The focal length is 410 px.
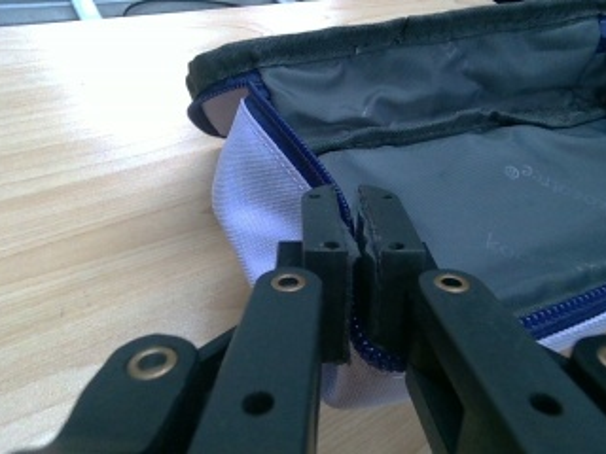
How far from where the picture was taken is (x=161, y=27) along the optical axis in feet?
1.108

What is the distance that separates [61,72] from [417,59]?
0.236 m

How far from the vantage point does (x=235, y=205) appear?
0.531ft

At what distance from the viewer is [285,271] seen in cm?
7.8

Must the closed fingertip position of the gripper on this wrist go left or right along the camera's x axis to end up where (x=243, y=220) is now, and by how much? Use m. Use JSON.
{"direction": "left", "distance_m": 0.032}

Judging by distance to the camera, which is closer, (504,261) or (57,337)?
(504,261)

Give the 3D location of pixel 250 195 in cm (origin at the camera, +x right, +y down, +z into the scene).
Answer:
(-1.9, -1.1, 15.2)

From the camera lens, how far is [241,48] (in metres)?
0.181

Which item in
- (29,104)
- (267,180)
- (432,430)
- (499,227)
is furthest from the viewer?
(29,104)

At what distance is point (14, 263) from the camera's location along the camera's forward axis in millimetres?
196

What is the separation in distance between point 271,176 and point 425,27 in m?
0.116

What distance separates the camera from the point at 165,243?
0.713 ft

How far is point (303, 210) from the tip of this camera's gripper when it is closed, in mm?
13

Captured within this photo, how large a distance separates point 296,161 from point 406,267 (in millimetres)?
58

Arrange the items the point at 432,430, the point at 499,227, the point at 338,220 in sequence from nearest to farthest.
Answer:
1. the point at 432,430
2. the point at 338,220
3. the point at 499,227

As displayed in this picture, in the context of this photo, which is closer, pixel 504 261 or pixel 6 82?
pixel 504 261

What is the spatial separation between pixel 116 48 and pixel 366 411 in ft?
0.988

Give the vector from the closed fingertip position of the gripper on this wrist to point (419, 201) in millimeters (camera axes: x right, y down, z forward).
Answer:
(40, -6, 65)

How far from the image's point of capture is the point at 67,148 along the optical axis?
0.799 ft

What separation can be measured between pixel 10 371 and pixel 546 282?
21.2 centimetres

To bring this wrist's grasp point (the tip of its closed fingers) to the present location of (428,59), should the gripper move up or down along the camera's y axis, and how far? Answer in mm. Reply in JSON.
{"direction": "up", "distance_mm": 76}

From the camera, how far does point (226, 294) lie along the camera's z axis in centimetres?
20.6

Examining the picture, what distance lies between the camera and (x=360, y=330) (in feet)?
0.293

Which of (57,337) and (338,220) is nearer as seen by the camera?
(338,220)

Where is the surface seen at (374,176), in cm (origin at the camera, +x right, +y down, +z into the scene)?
(3.1, -2.2, 18.1)

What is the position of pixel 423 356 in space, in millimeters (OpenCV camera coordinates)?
(23, 25, 77)

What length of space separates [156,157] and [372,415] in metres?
0.187
